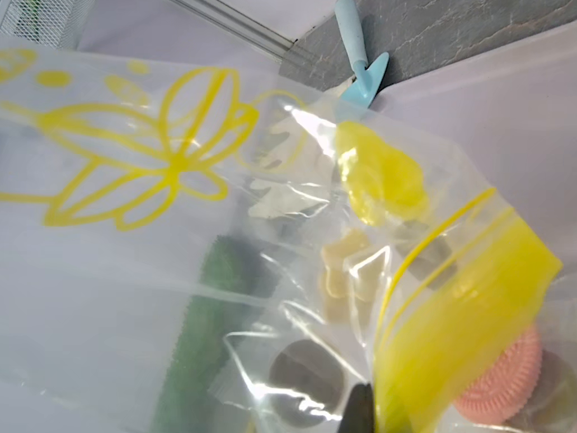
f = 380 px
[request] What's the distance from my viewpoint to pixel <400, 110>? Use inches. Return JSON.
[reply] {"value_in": 10.3}
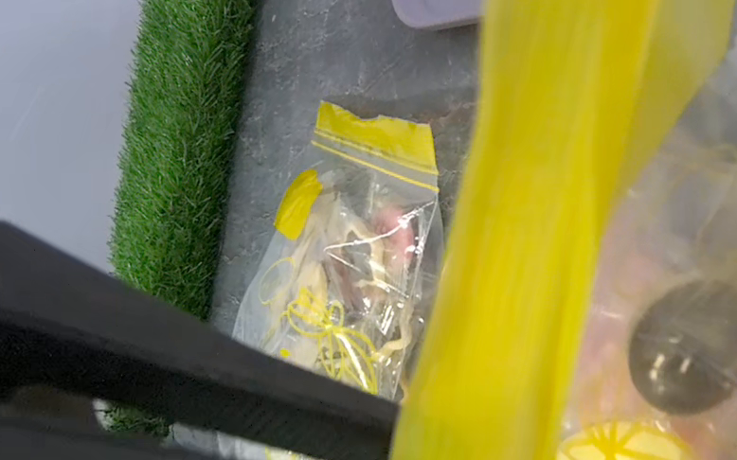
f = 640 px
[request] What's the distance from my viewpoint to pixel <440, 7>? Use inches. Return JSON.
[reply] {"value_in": 12.6}
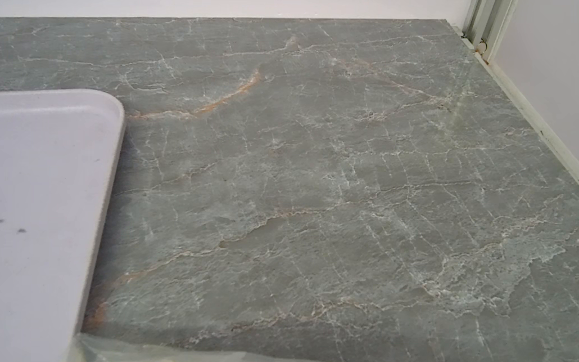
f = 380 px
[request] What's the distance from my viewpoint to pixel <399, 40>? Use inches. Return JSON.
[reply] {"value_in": 15.2}
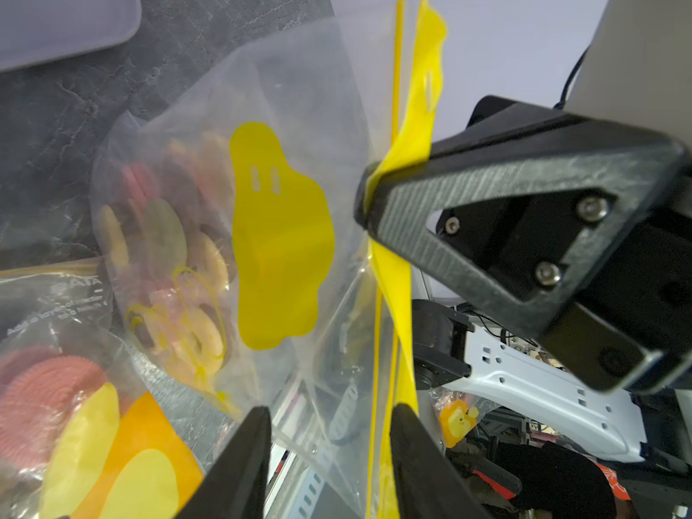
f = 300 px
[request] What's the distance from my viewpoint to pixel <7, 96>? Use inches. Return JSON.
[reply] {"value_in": 5.6}
